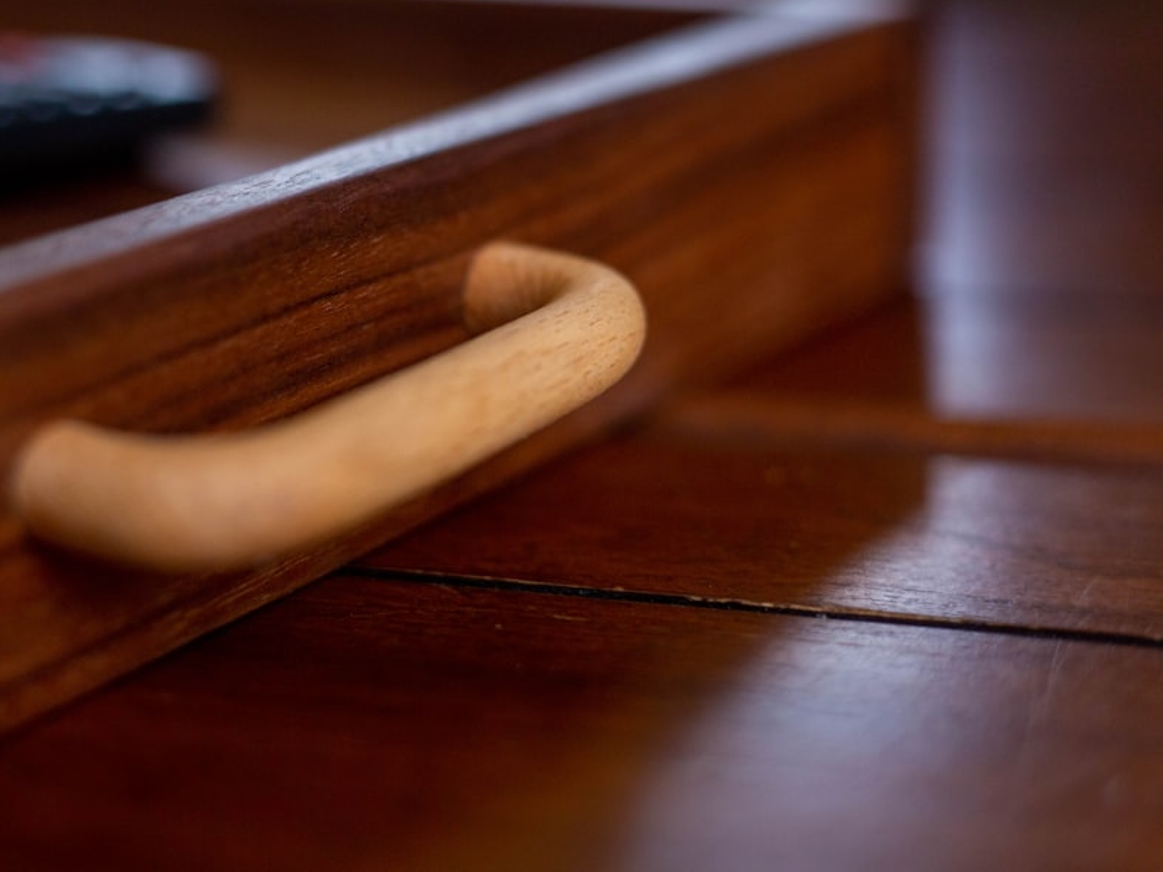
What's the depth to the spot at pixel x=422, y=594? roughly 39.8 centimeters
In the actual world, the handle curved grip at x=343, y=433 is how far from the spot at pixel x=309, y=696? roughly 5.5 centimeters
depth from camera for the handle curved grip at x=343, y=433 roughly 32.7 centimeters
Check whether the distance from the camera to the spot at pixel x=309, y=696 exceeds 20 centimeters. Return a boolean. true
